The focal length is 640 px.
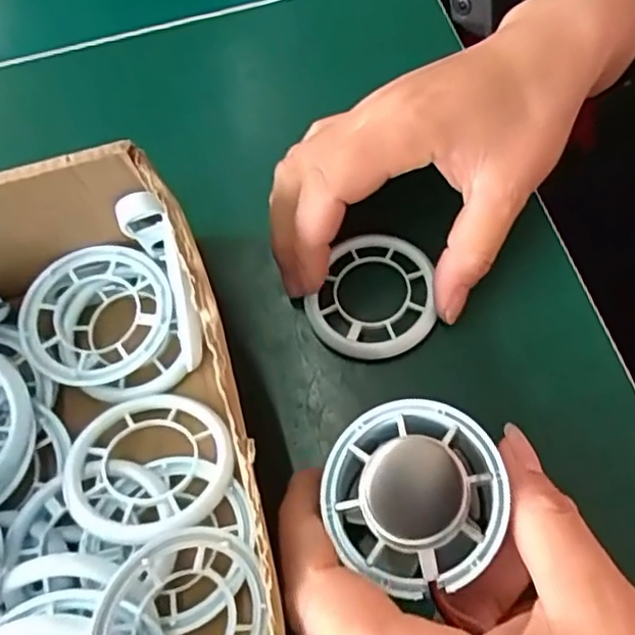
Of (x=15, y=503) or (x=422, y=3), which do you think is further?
(x=422, y=3)

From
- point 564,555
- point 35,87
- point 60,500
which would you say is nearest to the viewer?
point 564,555

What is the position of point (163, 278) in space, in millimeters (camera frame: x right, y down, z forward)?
(-60, -17, 269)

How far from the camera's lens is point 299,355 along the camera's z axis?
0.887 feet

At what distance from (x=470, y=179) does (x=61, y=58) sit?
248 millimetres

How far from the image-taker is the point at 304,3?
1.187ft

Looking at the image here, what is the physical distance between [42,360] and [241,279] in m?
0.083

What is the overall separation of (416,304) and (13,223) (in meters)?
0.158

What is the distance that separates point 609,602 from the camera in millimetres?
163

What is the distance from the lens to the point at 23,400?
255mm

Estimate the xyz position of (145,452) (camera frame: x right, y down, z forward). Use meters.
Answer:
(-0.062, 0.049, 0.255)

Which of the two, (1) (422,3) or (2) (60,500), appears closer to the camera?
(2) (60,500)

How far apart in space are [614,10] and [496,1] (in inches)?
2.67

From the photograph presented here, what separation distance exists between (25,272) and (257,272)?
0.095 m

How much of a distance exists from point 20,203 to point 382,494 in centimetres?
16.5

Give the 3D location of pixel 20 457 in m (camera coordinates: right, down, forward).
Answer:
(-0.104, 0.049, 0.253)

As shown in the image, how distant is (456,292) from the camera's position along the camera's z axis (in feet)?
0.834

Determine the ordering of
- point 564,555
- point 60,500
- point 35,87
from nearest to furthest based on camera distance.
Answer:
point 564,555 < point 60,500 < point 35,87

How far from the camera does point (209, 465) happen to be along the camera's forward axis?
24.9cm

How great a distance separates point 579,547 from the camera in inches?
6.87

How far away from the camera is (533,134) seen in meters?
0.240

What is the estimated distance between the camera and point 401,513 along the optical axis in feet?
0.627
